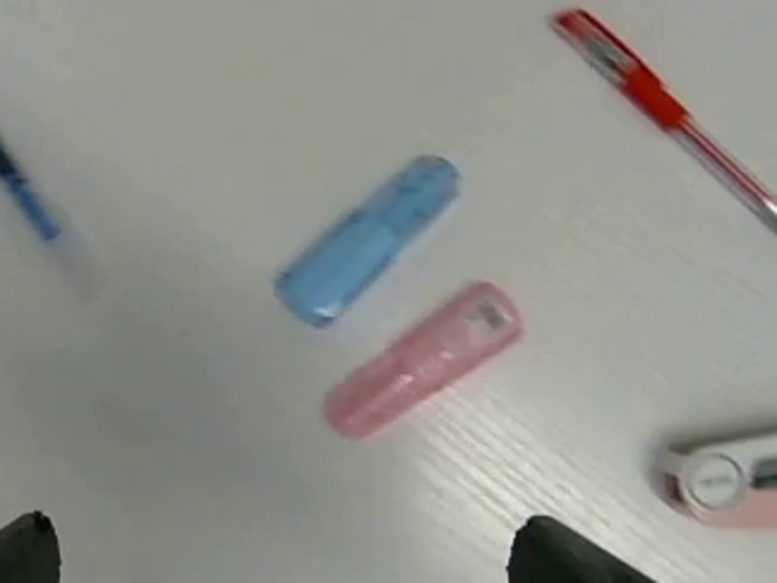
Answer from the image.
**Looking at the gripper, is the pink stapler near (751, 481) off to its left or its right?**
Right

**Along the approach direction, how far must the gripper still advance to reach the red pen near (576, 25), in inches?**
Approximately 11.0 in

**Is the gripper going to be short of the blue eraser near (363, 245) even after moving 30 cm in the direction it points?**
No

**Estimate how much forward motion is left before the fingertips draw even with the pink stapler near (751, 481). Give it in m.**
Approximately 0.127 m

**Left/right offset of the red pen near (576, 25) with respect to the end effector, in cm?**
11.6 cm to the right

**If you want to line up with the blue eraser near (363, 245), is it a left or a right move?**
Right

